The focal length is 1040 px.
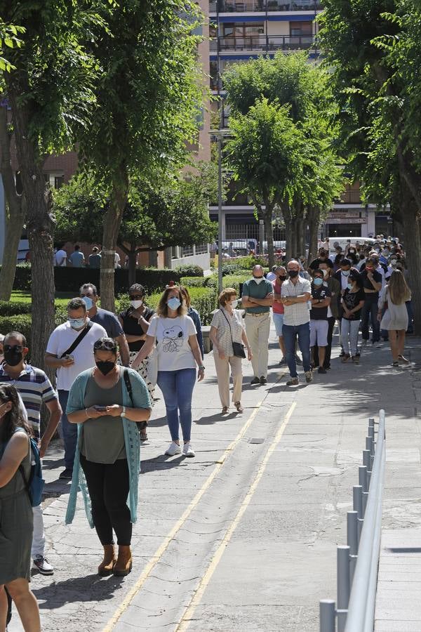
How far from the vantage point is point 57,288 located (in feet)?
128

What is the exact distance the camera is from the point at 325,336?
1717 cm

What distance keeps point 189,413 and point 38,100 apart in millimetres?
4080

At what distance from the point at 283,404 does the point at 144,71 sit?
20.7 feet

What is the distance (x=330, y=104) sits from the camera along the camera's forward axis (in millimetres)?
24625

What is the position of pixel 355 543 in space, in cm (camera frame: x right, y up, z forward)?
(79, -124, 568)

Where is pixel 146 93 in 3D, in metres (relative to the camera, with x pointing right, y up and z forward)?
(-1.06, 3.67, 17.22)

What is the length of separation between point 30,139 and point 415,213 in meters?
13.1

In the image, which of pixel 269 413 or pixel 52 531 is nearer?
pixel 52 531

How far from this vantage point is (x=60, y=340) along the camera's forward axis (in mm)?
9695

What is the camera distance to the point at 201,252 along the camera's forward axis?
59750 mm

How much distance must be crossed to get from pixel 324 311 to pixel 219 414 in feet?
12.7

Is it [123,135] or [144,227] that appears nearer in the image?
[123,135]

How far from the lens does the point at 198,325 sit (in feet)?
43.7

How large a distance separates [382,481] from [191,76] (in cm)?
1391

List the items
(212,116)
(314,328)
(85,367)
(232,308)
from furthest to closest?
(212,116), (314,328), (232,308), (85,367)

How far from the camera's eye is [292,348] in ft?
53.6

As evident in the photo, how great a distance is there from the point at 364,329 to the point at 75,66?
38.2 ft

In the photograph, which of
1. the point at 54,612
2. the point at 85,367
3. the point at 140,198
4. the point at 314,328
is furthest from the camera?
the point at 140,198

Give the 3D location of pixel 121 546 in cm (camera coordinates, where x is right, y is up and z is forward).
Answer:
(-62, -160, 721)

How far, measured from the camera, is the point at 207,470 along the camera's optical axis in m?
10.5

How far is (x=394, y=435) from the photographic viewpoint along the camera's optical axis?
11.8m

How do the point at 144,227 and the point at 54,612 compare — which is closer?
the point at 54,612
